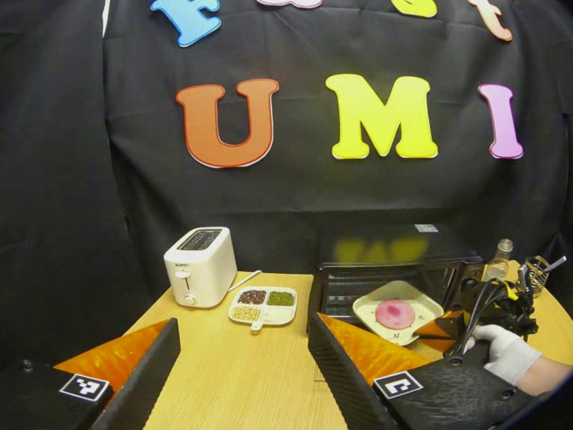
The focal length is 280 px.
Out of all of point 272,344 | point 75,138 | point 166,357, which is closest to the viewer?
point 166,357

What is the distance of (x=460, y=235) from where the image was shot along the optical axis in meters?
0.749

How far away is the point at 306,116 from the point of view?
713mm

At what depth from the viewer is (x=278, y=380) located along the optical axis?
0.373 metres

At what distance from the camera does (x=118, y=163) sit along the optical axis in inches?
27.35

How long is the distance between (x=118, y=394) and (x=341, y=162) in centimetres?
74.3

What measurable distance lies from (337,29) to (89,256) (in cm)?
105.3

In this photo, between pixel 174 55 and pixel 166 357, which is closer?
pixel 166 357

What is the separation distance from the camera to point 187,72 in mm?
664

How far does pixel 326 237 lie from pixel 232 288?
27.9 centimetres

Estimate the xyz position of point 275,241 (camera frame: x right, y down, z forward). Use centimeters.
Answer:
(-3.0, 8.8, 78.2)

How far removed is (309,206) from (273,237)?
0.143 metres

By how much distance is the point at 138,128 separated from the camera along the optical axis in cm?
67.4

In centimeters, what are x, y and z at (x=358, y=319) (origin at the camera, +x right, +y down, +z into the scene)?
(13.9, 21.8, 46.1)

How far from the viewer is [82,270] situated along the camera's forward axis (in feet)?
1.914

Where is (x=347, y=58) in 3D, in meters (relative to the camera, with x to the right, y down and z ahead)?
(0.198, -0.514, 0.665)

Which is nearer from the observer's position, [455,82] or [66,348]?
[66,348]

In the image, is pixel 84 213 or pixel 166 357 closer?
pixel 166 357

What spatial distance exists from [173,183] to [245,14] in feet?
2.127

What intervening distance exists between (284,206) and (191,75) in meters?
0.519

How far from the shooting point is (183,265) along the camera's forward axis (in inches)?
20.47

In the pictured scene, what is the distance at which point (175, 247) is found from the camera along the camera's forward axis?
1.844 feet

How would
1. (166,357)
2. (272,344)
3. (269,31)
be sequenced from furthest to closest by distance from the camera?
(269,31)
(272,344)
(166,357)
